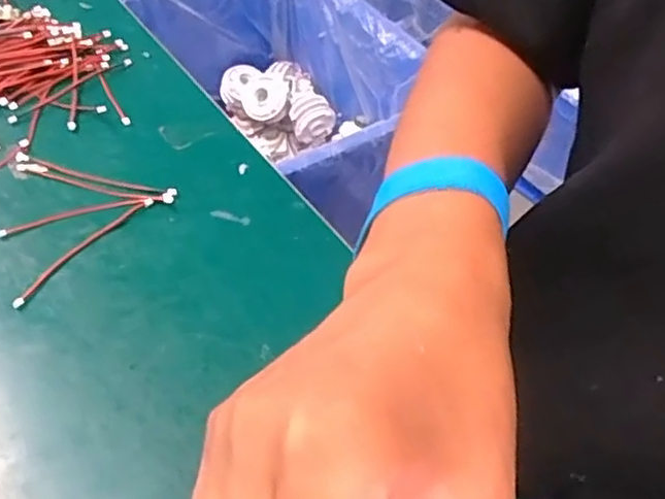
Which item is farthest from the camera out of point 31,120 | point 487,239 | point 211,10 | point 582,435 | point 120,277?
point 211,10

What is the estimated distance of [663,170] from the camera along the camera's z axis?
207mm

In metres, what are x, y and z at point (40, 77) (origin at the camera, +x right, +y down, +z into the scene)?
(-0.215, -0.127, 0.481)

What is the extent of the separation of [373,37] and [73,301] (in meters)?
0.651

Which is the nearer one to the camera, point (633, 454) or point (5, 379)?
point (633, 454)

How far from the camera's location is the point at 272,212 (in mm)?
432

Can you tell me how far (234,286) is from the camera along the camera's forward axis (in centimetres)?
39.1

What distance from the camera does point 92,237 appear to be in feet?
1.308

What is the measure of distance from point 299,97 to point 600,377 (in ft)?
2.719

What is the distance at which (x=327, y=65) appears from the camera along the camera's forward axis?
1.030 meters

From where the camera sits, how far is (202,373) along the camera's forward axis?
1.155 feet

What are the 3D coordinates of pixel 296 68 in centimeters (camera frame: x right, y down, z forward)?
(-5.8, -28.9, 106.0)

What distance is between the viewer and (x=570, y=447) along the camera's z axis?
272 mm

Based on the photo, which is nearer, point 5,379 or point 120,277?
point 5,379

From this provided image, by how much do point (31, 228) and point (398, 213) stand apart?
0.254 metres

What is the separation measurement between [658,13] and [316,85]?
2.920ft

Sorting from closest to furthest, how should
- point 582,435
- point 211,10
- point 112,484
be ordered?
point 582,435 → point 112,484 → point 211,10

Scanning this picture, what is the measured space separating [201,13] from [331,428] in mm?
905

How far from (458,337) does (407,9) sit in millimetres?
1487

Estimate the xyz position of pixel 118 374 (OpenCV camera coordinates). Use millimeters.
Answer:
(-113, 66, 344)

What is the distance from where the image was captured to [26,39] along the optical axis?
1.620 feet

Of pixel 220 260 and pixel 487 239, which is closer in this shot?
pixel 487 239

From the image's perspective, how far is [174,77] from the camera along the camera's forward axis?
0.513 meters
